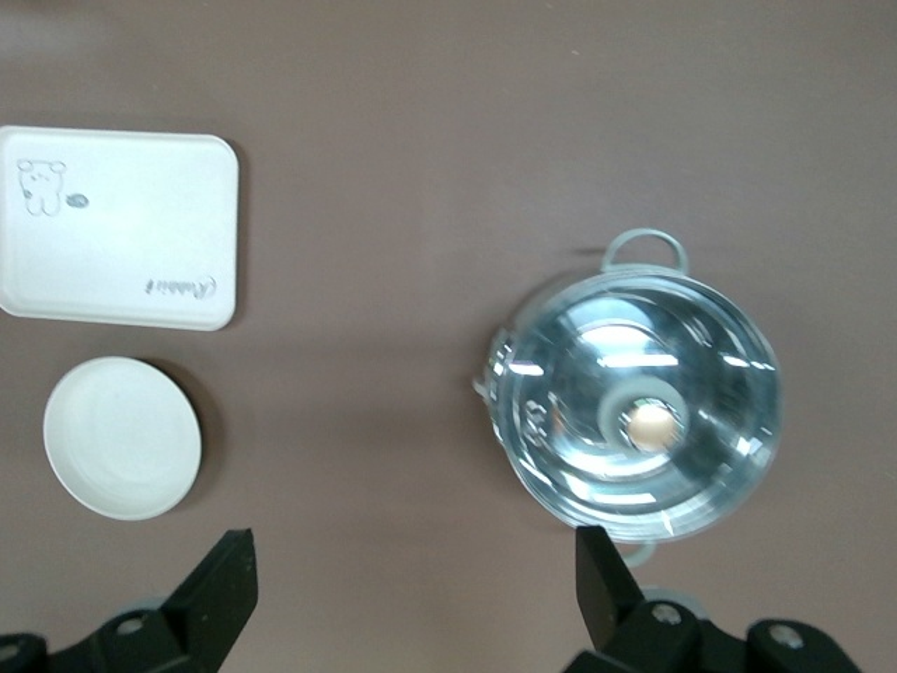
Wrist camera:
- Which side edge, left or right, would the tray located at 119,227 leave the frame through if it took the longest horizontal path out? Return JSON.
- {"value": "right"}
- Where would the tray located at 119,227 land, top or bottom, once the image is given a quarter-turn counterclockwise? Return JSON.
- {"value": "bottom"}
